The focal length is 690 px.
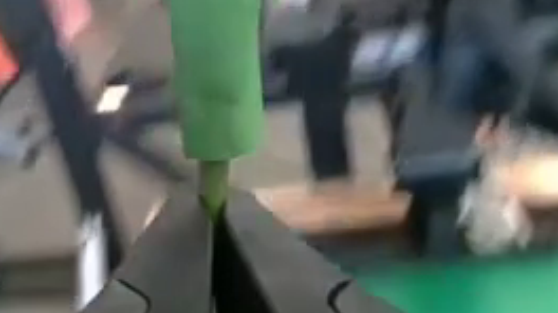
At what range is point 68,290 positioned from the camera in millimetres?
816

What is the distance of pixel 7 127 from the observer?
3.277m

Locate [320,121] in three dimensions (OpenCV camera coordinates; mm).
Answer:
(63, -60, 1171)

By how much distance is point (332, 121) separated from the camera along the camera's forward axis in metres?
1.163

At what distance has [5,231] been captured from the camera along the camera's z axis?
258.5 centimetres

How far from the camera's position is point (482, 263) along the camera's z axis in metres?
0.784

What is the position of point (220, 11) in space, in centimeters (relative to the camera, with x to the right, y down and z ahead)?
(-0.8, -2.0, 9.3)

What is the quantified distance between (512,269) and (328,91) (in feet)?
1.517

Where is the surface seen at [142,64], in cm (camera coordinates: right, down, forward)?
(-25.5, -17.2, 124.8)

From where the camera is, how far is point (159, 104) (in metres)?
1.131

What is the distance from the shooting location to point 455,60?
0.334 metres

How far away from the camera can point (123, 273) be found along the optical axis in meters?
0.074

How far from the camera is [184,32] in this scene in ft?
0.307

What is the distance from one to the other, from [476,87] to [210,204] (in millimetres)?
263

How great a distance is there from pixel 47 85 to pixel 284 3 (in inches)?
24.75
